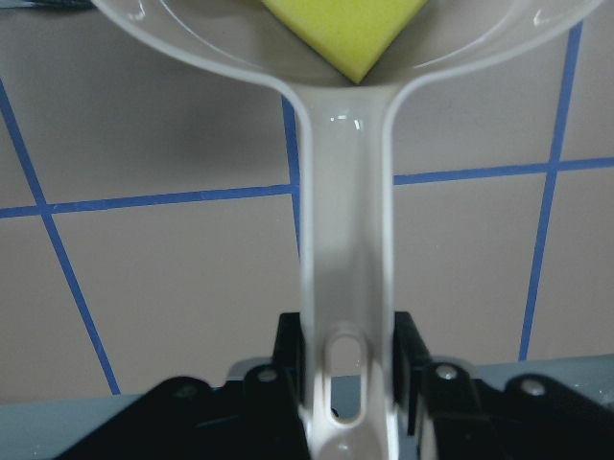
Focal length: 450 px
The point at (423, 76) sits 14.3 cm from the camera.
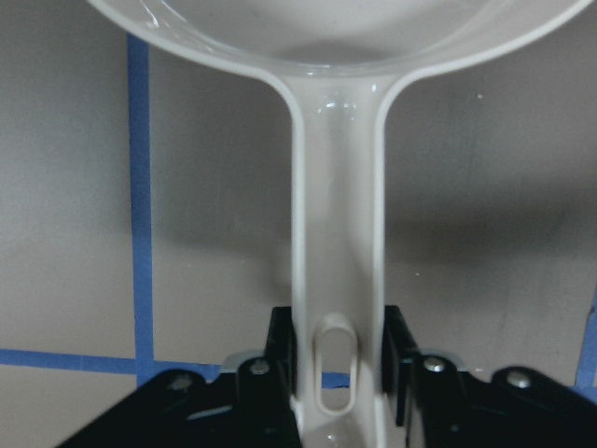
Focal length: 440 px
The point at (399, 178) sits 21.2 cm from the camera.
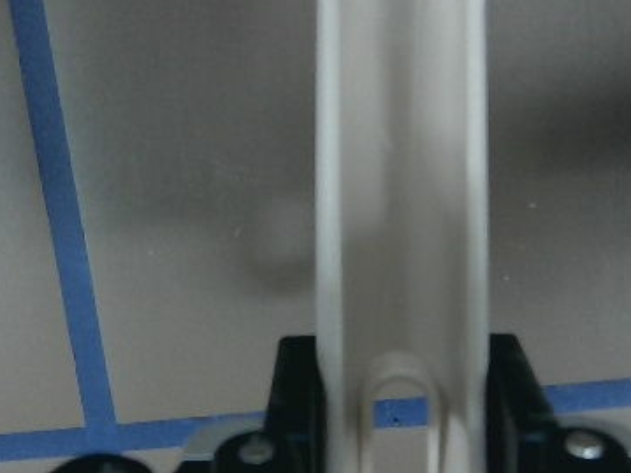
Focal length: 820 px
The point at (145, 211) sits 24.9 cm from the camera.
